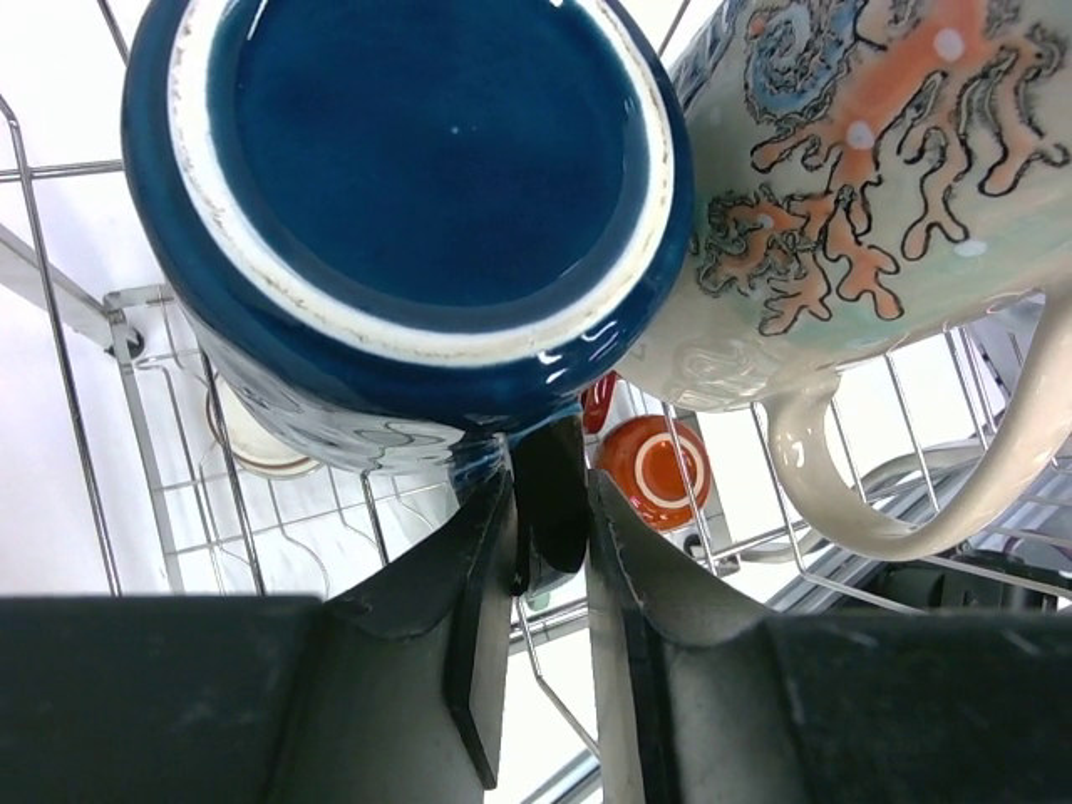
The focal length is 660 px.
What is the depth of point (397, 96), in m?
0.09
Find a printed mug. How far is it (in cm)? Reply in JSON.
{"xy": [883, 141], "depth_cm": 9.0}
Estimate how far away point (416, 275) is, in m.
0.09
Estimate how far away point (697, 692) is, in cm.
4.3
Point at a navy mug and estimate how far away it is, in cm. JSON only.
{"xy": [414, 208], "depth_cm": 8.7}
